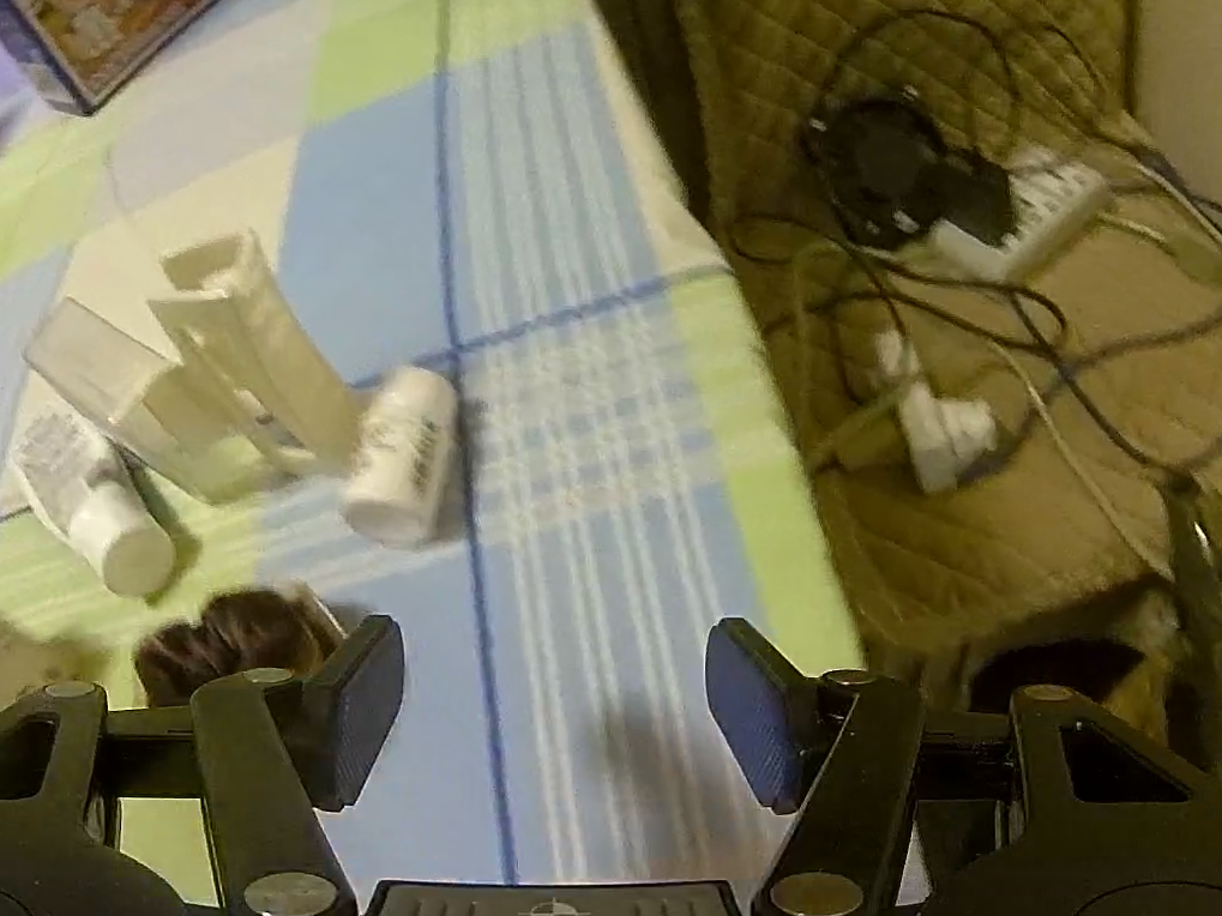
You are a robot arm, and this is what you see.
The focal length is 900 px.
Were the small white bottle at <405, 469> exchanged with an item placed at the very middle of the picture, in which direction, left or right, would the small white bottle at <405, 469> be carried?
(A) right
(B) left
A

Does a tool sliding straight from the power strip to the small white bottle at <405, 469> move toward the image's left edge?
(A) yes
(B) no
A

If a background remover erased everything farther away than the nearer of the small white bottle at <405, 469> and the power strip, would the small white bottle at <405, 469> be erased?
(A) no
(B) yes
A

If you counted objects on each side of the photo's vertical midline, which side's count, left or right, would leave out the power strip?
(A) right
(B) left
B

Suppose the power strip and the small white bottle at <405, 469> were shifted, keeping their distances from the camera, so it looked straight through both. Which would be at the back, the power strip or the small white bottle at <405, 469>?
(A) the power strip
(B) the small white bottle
A

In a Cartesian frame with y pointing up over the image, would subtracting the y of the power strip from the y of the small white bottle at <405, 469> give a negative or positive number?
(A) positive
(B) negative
B

